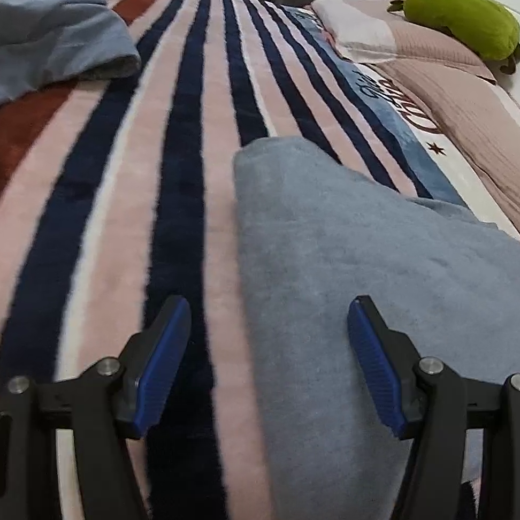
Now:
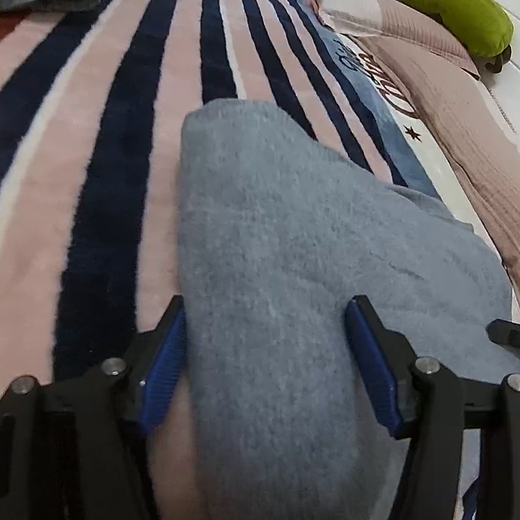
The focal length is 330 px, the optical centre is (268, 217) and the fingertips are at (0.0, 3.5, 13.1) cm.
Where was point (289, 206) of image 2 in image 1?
[326, 214]
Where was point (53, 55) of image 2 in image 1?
[108, 119]
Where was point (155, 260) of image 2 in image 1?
[217, 273]
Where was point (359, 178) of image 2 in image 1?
[385, 194]
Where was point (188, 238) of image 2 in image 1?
[248, 247]
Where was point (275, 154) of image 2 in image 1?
[311, 176]
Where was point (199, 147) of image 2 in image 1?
[249, 177]
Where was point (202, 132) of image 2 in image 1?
[250, 165]
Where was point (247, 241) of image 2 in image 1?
[295, 243]
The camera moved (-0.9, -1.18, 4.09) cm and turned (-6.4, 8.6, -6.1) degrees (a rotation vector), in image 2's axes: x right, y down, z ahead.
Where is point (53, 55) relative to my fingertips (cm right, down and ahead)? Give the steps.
Same point in image 1: (108, 119)
Lens distortion: too large to triangulate
Estimated depth ~ 17.5 cm
Right of the camera ~ -15.2 cm
Down from the camera ~ -11.4 cm
From the fingertips = (right, down, depth) - fingertips = (-15.2, -11.4, 17.5) - (0.0, 3.5, 13.1) = (-15.2, -14.9, 4.4) cm
Between the fingers? no
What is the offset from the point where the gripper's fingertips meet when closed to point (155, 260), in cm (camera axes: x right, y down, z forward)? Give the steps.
Same point in image 1: (217, 273)
Lens distortion: small
Corrected for the turn = (217, 273) rotated by (6.4, -8.6, 6.1) degrees = (162, 228)
Parallax in y = 228 - 260 = -32 px
Pixels from centre = 228 - 217 = 11 px
Depth = (focal length * move down - pixels from centre * move ahead) / parallax = (330 * (-1.18) - 11 * 4.09) / (-32) = (-389.4 - 44.99) / (-32) = -434.39 / (-32) = 13.6 cm
Right of the camera ~ -4.9 cm
Down from the camera ~ 1.9 cm
From the fingertips = (right, down, depth) - fingertips = (-4.9, 1.9, 13.6) - (0.0, 3.5, 13.1) = (-4.9, -1.6, 0.5) cm
Between the fingers? maybe
